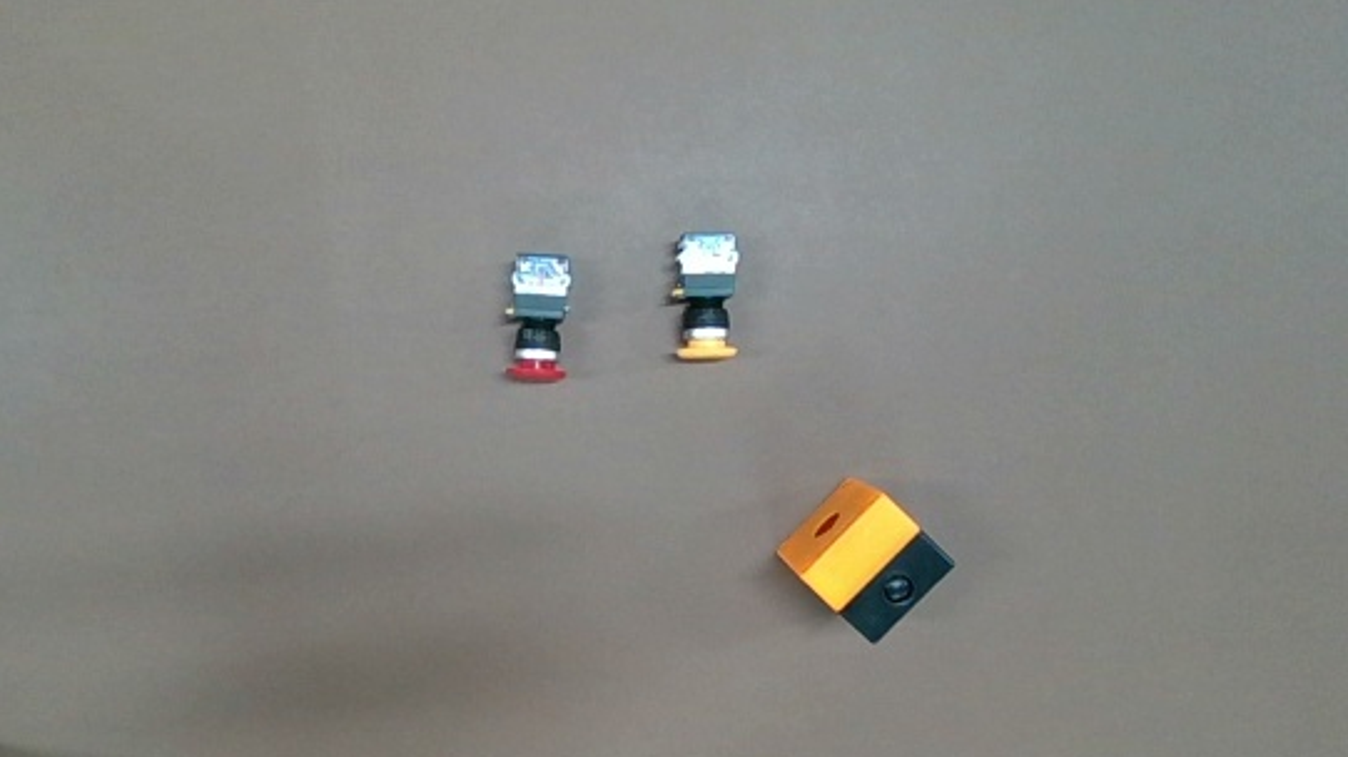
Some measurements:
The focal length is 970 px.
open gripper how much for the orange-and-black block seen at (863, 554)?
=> 86mm
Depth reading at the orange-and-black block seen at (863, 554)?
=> 583mm
